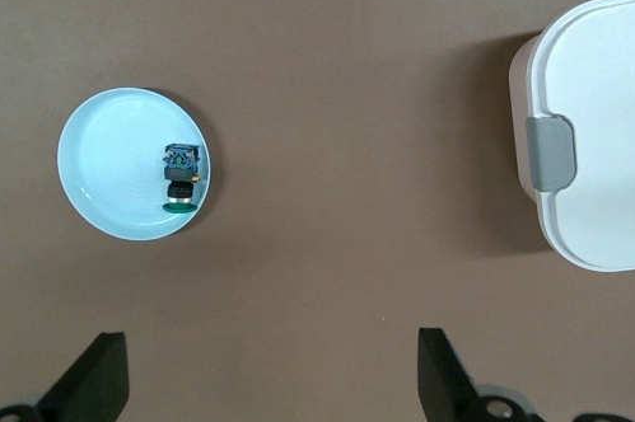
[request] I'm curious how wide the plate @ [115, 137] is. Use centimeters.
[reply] Around 18 centimeters
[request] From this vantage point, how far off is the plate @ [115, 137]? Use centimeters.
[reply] Around 59 centimeters
